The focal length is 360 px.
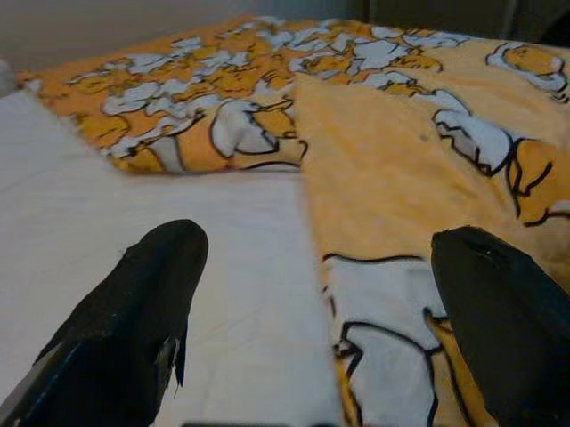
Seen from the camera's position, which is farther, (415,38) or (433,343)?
(415,38)

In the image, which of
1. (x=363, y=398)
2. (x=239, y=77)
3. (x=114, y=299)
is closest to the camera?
(x=114, y=299)

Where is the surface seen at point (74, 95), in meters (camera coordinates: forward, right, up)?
(0.871, -0.515, 0.288)

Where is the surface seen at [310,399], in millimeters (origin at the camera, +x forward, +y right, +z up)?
(288, 18, -147)

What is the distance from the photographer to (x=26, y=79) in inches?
39.22

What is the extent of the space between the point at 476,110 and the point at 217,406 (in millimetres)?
571

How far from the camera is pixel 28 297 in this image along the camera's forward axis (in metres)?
0.391

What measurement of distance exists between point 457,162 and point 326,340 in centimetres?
27.3

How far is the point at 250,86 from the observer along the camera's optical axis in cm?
77.0

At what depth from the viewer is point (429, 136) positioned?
0.461 meters

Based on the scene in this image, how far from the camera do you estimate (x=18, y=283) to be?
0.410 metres

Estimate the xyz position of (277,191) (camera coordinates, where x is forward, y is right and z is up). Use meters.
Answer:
(0.477, -0.014, 0.030)

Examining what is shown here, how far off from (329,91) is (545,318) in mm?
549

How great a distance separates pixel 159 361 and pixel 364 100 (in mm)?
522

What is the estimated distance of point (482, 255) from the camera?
0.258ft

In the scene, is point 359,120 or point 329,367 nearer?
point 329,367

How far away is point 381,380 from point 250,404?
10.7 cm

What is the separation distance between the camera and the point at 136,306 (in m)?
0.064

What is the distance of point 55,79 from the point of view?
973 millimetres

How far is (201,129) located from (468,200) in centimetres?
37.6

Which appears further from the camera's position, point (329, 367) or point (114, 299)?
point (329, 367)

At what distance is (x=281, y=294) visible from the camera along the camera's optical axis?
0.354 m

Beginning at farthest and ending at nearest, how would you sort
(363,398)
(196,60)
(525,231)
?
(196,60) → (525,231) → (363,398)
